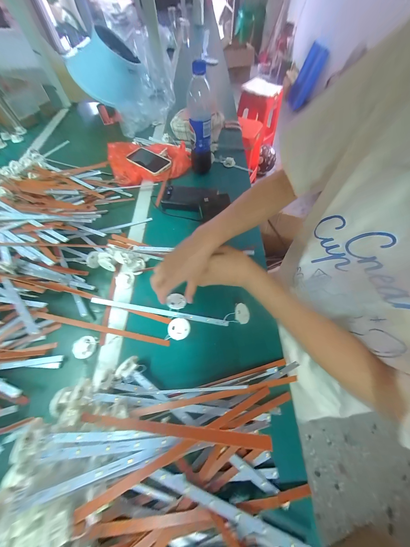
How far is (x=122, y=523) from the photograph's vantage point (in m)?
0.21

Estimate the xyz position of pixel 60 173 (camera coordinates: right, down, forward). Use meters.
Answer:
(-0.421, -0.291, 0.516)

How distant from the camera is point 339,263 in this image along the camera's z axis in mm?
228

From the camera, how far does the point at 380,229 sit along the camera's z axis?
18.9cm

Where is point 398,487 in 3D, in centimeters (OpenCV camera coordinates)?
(77.4, 85.6, 70.7)

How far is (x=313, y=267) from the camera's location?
0.838ft

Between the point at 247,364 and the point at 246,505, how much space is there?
0.535ft

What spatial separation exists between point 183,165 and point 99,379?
1.953ft

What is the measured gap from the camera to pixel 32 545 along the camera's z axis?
18.3 cm

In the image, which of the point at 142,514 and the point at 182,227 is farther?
the point at 182,227

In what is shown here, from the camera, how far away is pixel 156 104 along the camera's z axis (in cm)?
67.5

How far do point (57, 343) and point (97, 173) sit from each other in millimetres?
474

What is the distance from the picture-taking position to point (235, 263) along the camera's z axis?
1.004ft

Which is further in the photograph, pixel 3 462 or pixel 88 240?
pixel 88 240

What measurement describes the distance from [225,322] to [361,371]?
0.20 m

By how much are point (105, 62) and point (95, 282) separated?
708 mm

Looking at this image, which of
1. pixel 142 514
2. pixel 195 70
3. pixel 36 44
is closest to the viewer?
pixel 142 514

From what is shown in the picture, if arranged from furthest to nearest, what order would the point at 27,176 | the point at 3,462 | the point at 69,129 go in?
the point at 69,129
the point at 27,176
the point at 3,462

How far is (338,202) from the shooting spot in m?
0.22

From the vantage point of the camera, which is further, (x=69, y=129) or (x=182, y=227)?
(x=69, y=129)

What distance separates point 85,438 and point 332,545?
1.08 meters

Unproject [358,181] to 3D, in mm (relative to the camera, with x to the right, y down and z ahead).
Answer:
(174, -105, 201)

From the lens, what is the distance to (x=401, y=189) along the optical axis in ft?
0.56
